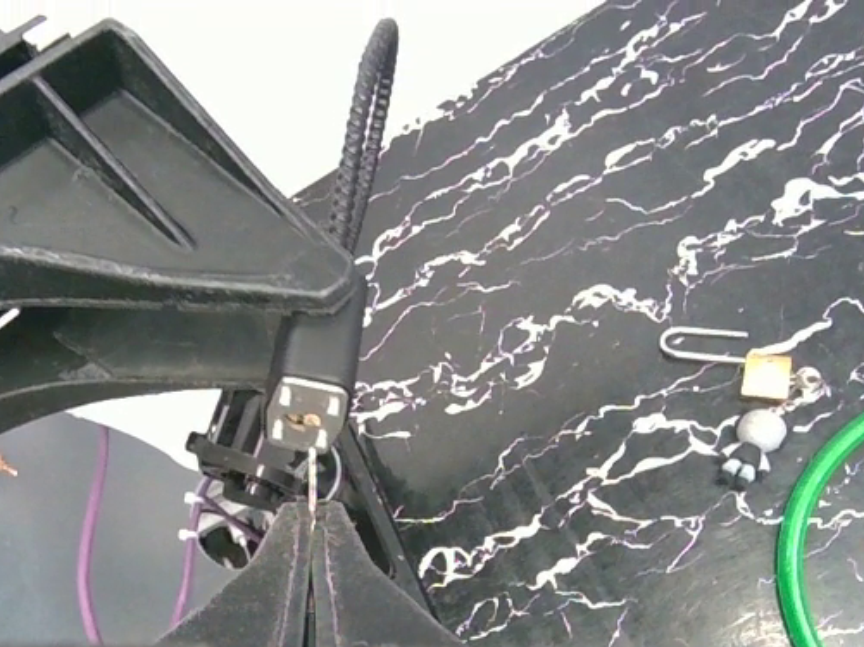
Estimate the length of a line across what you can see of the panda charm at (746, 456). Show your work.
Physical size ≈ 5.3 cm
Edge pixels: (730, 486), (772, 410)
Apparent size = √((772 - 730)² + (486 - 410)²) = 87 px
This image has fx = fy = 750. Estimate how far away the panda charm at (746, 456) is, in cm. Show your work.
Depth = focal length × physical size / apparent size = 750 × 5.3 / 87 = 45.7 cm
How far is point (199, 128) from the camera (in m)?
0.165
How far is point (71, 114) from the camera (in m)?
0.158
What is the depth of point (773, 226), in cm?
51.5
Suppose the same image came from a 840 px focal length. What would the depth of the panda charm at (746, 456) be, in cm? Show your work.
Depth = focal length × physical size / apparent size = 840 × 5.3 / 87 = 51.2 cm
